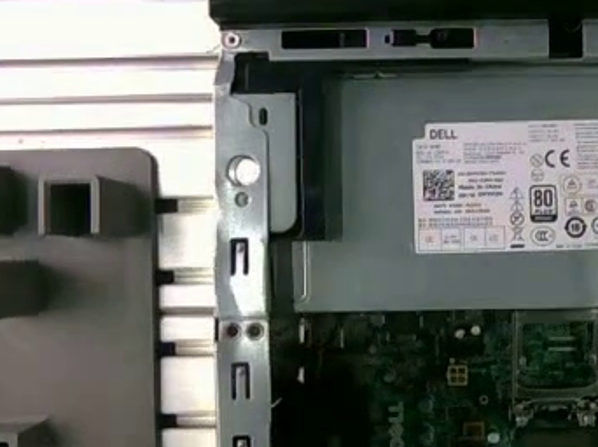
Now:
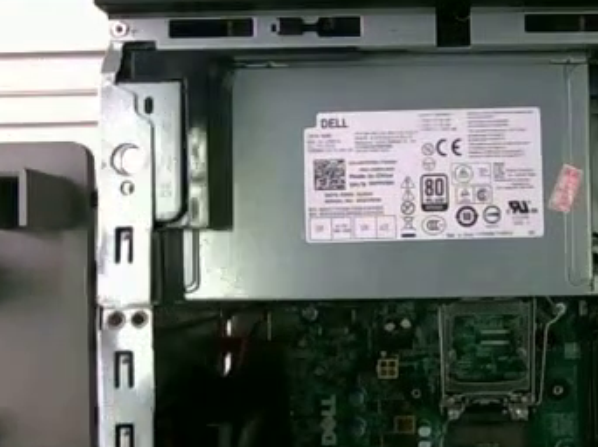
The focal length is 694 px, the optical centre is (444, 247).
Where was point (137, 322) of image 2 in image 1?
[253, 333]
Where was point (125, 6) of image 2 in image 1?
[238, 17]
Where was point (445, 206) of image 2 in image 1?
[553, 217]
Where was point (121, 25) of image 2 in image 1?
[234, 36]
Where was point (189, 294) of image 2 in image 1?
[298, 305]
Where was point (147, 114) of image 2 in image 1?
[262, 125]
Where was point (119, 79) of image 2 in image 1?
[234, 90]
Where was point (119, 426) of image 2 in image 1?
[236, 438]
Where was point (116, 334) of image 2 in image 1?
[232, 345]
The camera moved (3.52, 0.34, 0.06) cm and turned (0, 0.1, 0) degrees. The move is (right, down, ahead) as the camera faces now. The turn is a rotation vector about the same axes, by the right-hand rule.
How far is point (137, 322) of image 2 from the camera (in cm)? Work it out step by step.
Match in image 1: (253, 333)
Lens distortion: small
With the camera's turn undone = (253, 333) rotated by (0, -0.1, 0) degrees = (252, 333)
Disparity in x = 252 - 137 = 115 px
Pixels from centre = 252 - 444 = -192 px
Depth = (focal length * move right - pixels from centre * move ahead) / disparity = (694 * 3.52 - (-192) * 0.06) / 115 = (2442.88 - (-11.52)) / 115 = 2454.4 / 115 = 21.3 cm
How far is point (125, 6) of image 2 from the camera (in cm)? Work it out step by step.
Match in image 1: (238, 17)
Lens distortion: small
With the camera's turn undone = (238, 17) rotated by (0, -0.1, 0) degrees = (237, 17)
Disparity in x = 237 - 125 = 112 px
Pixels from centre = 237 - 444 = -207 px
Depth = (focal length * move right - pixels from centre * move ahead) / disparity = (694 * 3.52 - (-207) * 0.06) / 112 = (2442.88 - (-12.42)) / 112 = 2455.3 / 112 = 21.9 cm
